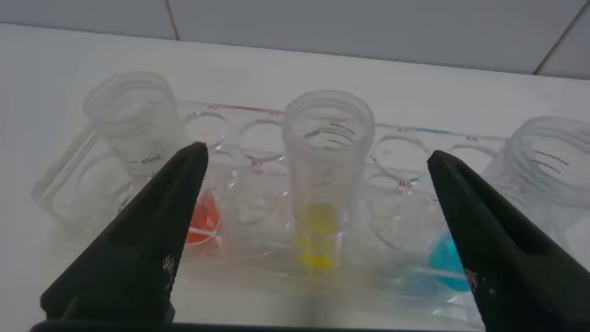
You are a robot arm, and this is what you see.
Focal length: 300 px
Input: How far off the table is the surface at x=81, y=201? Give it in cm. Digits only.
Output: 0.0
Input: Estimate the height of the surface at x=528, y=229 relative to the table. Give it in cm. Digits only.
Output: 11.8
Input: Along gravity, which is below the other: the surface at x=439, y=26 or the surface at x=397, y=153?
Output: surface at x=397, y=153
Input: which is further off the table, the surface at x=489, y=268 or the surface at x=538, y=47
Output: surface at x=489, y=268
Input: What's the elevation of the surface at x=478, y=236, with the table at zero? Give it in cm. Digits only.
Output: 10.9
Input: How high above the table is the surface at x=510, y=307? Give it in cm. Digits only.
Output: 11.1
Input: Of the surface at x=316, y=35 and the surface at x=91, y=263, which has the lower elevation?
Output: surface at x=316, y=35
